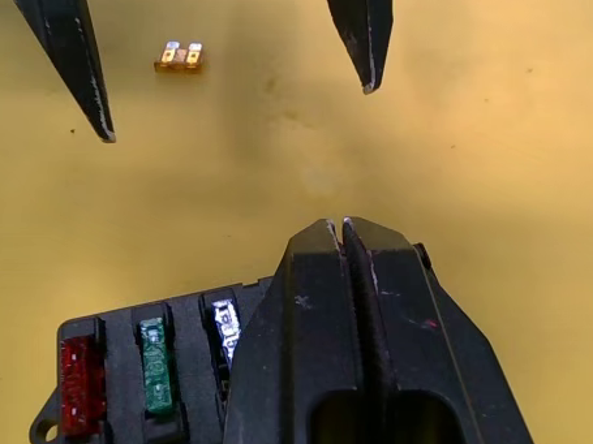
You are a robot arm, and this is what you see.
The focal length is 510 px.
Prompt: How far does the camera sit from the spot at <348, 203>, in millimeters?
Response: 168

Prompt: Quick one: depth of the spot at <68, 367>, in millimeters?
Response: 108

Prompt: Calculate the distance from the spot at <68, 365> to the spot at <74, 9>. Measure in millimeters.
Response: 82

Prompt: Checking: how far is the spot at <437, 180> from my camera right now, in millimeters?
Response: 175

